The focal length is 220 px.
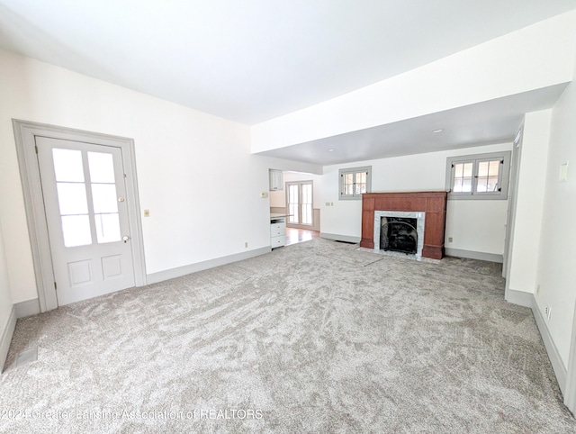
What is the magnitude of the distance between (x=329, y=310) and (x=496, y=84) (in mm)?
2915

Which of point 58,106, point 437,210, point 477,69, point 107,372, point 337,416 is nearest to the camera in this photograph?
point 337,416

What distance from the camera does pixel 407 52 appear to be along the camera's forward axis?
232cm

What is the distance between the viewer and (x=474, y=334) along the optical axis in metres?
2.16

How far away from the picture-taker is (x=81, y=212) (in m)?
2.90

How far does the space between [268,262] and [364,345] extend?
111 inches

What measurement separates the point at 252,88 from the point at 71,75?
219cm

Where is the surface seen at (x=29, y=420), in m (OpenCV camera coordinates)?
(-1.62, 1.27, 1.38)

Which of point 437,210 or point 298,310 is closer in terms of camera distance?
point 298,310

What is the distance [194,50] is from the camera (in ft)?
7.45

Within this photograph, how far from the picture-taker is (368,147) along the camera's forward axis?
14.5 feet

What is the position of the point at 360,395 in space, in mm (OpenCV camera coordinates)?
(501, 1235, 1524)

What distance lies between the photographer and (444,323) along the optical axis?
2355 millimetres

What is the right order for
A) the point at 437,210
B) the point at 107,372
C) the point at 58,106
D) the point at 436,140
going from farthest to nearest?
the point at 437,210 > the point at 436,140 > the point at 58,106 > the point at 107,372

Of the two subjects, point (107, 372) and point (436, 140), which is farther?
point (436, 140)

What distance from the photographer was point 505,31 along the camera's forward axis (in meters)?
2.03

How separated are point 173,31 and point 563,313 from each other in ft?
13.1

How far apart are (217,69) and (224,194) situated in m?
2.27

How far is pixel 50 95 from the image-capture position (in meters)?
2.60

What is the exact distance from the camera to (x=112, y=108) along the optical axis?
3041mm

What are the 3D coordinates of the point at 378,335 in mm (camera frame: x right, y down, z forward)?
(896, 1172, 2184)

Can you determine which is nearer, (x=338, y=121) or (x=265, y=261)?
(x=338, y=121)

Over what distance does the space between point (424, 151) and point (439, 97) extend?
290 cm
